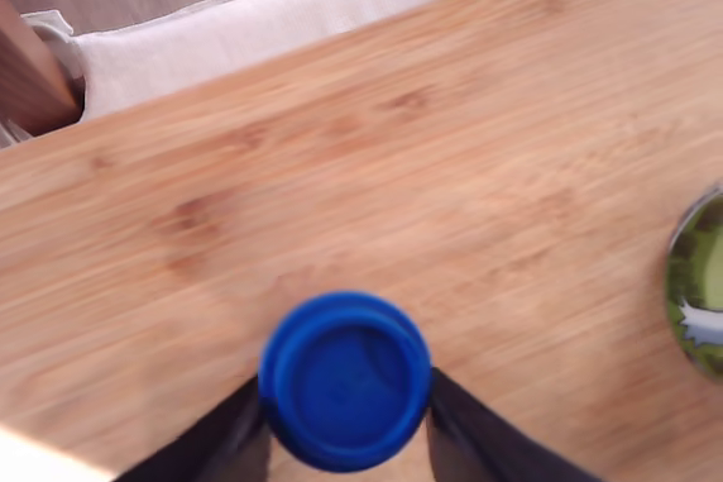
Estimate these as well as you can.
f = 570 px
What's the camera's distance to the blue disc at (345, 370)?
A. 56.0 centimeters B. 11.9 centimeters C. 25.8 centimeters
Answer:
B
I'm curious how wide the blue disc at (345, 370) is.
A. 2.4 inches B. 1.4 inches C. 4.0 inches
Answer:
B
